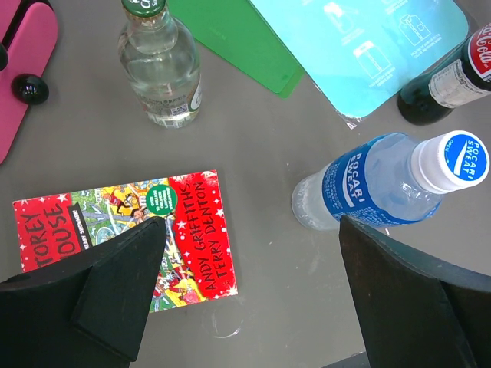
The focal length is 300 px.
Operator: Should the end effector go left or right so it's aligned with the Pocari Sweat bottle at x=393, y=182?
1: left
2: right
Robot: 2: right
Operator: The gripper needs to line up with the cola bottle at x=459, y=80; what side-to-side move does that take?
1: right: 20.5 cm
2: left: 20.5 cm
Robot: 1: right: 20.5 cm
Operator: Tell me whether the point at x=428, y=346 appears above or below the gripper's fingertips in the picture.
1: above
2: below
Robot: 2: below
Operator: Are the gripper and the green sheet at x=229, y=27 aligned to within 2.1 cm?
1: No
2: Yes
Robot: 1: No
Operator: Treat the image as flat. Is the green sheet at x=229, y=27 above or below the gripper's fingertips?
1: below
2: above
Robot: 2: above
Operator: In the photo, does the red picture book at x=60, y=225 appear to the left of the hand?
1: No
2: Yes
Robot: 2: Yes
